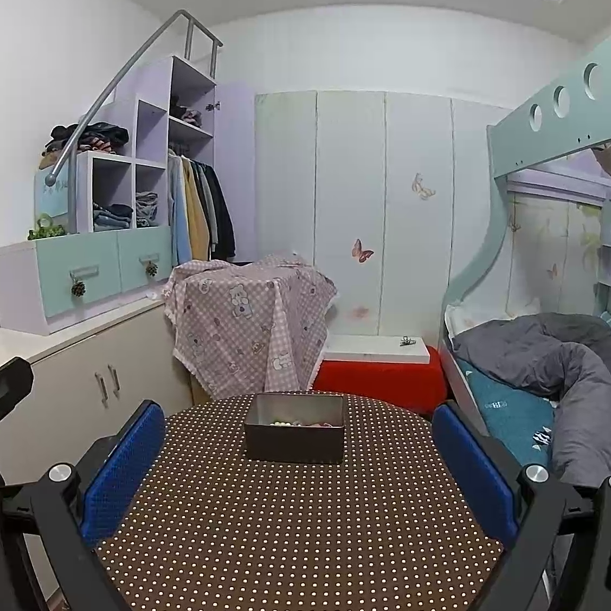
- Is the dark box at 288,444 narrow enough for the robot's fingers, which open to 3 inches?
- no
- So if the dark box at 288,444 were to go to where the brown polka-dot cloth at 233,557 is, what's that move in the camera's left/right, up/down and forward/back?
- 2.2 inches to the left, 3.1 inches down, 6.4 inches back
